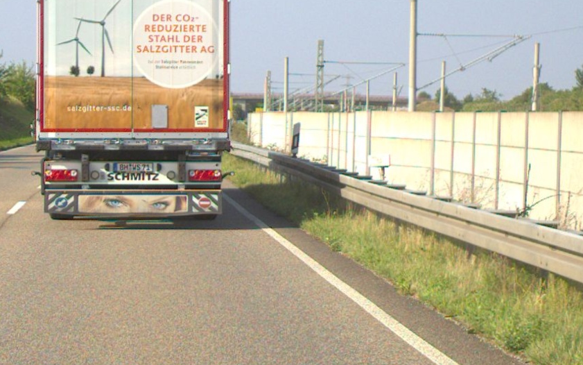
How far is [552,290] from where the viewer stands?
1844 cm

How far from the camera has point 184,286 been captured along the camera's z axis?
21.3 metres

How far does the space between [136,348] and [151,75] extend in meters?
14.7

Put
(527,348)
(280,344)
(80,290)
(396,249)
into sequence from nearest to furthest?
(527,348) < (280,344) < (80,290) < (396,249)

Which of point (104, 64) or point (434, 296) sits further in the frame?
point (104, 64)

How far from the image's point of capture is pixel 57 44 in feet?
99.0

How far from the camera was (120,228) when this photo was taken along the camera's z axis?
31571 mm

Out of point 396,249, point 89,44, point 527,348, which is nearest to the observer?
point 527,348

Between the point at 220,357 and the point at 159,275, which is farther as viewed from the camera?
the point at 159,275

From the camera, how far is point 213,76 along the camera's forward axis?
3025 centimetres

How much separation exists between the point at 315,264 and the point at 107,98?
652 cm

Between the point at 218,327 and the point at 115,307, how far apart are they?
1860mm

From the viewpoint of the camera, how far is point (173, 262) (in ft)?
81.4

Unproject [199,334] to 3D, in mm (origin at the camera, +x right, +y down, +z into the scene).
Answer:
(-643, 1056, 16603)

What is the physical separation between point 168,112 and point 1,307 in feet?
38.5

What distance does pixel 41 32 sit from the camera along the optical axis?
2985 cm

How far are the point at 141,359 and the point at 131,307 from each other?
4.11m

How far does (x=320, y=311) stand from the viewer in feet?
61.0

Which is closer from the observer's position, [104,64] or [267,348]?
[267,348]

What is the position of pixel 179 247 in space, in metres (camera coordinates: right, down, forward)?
(-1.29, 0.75, 27.45)

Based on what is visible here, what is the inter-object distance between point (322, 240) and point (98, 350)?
1352 centimetres

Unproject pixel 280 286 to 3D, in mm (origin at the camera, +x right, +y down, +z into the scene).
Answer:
(-100, 930, 21367)

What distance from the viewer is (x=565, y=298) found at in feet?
59.6
